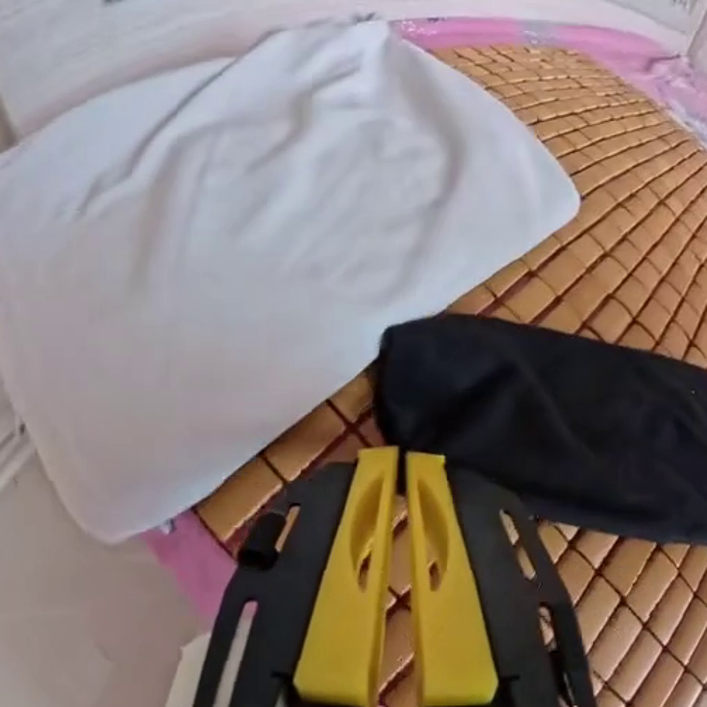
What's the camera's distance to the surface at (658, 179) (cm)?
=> Estimated at 41.7 cm.
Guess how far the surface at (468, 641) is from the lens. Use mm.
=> 56 mm, roughly.
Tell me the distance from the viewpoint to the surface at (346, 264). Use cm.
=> Maybe 23.8 cm.
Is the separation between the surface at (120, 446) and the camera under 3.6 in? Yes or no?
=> No
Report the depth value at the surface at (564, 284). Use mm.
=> I'd say 294 mm.
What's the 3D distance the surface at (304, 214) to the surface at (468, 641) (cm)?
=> I'd say 24.1 cm.
